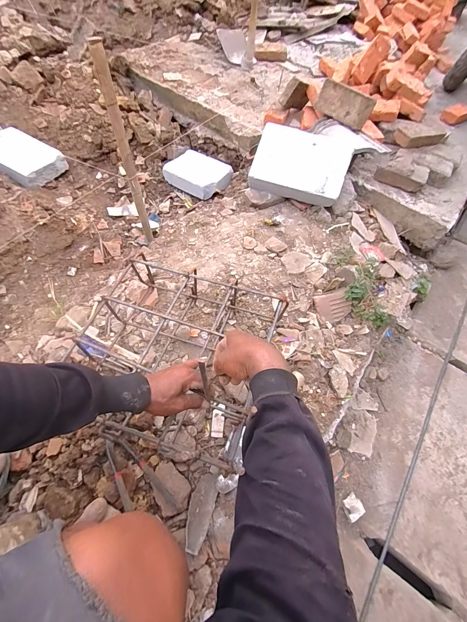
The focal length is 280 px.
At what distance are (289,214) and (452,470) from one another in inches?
36.51

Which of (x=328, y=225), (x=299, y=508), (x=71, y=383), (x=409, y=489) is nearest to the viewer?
(x=299, y=508)

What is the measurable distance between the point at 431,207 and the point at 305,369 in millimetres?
861

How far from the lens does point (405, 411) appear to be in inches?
33.11

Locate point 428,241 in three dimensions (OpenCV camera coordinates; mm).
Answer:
(760, -270, 1079)

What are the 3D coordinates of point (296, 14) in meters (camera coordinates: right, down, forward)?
(0.426, -2.010, 1.876)

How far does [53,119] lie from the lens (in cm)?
134.5

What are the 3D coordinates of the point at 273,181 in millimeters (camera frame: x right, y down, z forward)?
(140, -450, 959)

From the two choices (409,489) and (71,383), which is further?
(409,489)

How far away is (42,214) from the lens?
1.079 metres

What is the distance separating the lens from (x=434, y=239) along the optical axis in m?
1.062

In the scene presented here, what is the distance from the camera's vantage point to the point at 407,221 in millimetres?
1070

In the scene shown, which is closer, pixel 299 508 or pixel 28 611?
pixel 28 611

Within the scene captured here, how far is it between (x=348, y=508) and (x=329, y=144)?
1103 millimetres

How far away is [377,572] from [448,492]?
11.44 inches

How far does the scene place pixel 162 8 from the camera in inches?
70.72

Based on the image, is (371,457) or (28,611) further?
(371,457)

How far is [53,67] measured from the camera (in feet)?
4.653

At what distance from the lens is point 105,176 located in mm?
1354

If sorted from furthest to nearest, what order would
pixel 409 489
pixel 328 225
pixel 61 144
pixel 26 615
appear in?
pixel 61 144, pixel 328 225, pixel 409 489, pixel 26 615

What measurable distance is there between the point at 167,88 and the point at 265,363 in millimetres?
1605

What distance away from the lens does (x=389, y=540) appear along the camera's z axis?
0.681 metres

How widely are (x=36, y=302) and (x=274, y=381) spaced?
107.4 centimetres
